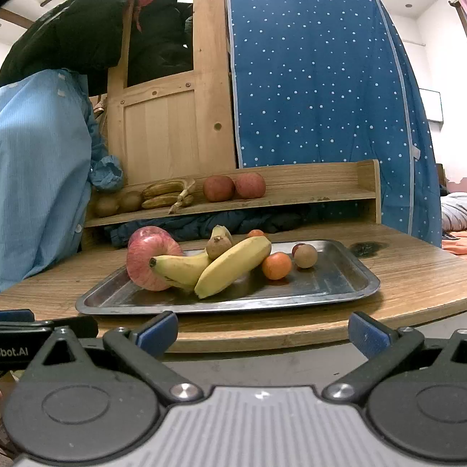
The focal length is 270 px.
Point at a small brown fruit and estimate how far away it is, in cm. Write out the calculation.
Location: (305, 256)
Endpoints: (304, 243), (304, 268)
Span in the image = 268 - 243 = 25 px
Physical span ≈ 2.9 cm
Depth = focal length * physical span / span in the image = 270 * 2.9 / 25 = 31.3 cm
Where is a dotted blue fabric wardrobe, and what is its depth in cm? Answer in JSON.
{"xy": [325, 89], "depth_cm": 55.1}
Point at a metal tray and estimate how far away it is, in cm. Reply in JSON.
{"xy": [353, 276], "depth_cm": 25.8}
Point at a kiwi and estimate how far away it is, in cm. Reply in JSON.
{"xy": [218, 245], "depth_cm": 29.1}
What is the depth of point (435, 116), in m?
2.586
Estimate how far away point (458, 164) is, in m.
2.477
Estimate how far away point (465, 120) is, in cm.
215.0
